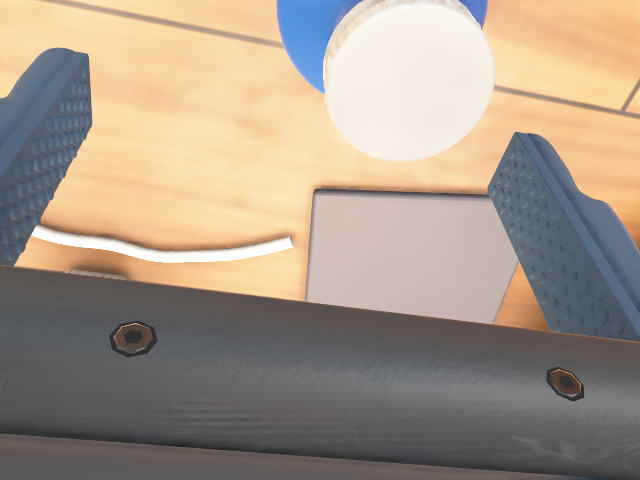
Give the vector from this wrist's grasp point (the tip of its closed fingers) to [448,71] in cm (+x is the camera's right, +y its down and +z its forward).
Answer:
(2.7, -0.1, -4.8)

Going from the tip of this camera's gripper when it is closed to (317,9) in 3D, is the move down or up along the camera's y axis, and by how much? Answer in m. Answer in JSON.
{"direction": "up", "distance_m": 0.021}

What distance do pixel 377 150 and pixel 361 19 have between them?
26mm

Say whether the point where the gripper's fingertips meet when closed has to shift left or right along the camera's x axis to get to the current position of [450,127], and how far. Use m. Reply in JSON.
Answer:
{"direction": "right", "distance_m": 0.029}

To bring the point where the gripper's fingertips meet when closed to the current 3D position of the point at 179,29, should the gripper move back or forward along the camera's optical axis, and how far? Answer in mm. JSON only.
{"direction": "forward", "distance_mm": 61}

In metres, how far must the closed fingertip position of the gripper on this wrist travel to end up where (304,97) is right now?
0.085

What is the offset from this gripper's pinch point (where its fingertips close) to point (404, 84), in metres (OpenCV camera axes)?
(0.019, 0.001, -0.047)

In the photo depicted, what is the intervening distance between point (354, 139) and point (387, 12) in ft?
0.081

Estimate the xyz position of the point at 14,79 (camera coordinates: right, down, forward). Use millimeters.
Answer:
(-120, -63, 221)

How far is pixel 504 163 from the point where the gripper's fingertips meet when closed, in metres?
0.055

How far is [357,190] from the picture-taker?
0.259m

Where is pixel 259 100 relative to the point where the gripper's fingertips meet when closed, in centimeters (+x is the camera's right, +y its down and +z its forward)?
(-2.2, -2.7, 8.0)

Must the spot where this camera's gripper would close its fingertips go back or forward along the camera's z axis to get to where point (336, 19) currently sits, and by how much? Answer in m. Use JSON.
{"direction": "back", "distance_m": 0.029}

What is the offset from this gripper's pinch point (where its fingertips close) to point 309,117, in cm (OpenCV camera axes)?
(-0.1, -2.2, 8.6)

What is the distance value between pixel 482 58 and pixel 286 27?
0.176ft

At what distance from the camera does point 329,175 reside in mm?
255

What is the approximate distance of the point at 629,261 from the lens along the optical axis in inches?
4.47

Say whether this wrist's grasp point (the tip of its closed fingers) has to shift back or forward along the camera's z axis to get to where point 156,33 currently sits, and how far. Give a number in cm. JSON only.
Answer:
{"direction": "forward", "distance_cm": 6.1}

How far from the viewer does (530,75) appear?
0.227 metres

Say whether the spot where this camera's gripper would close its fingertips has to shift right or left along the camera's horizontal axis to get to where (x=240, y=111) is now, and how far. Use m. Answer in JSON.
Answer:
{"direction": "left", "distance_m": 0.030}
